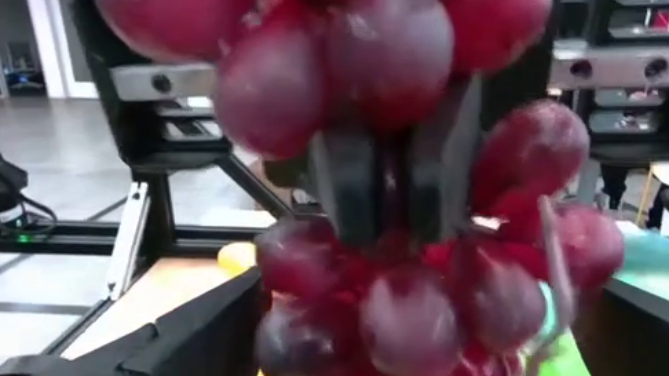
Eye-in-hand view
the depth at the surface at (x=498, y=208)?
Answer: 8.0 centimetres
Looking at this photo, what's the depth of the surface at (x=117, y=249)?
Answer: 55.5 centimetres
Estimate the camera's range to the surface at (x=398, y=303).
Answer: 7.0 centimetres
